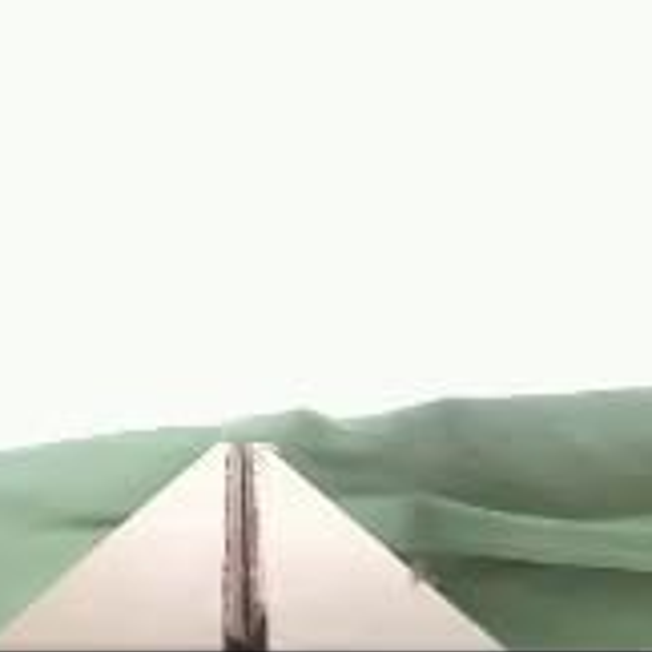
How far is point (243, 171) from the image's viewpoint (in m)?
0.46

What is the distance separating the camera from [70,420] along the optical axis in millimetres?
384

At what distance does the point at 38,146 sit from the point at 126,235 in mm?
55

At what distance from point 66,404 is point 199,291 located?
0.278 feet

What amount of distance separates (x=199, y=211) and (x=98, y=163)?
2.29 inches

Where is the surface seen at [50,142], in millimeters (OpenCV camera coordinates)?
(-108, -72, 372)

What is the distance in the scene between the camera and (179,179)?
1.395 ft

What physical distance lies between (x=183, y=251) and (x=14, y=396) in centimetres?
10.4

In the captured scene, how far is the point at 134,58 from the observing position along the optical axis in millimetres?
404

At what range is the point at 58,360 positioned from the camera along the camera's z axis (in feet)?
1.24

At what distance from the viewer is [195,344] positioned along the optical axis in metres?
0.43

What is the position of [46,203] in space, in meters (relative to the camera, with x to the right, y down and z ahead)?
(-0.109, -0.048, 0.372)

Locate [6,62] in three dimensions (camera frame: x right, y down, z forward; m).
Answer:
(-0.120, -0.099, 0.355)

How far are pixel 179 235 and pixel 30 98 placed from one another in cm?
9.1

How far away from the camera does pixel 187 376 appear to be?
431 millimetres

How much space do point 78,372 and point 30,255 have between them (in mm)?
52

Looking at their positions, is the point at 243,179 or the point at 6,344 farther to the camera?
the point at 243,179

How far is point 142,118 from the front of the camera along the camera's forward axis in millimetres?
409

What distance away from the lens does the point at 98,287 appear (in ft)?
1.29
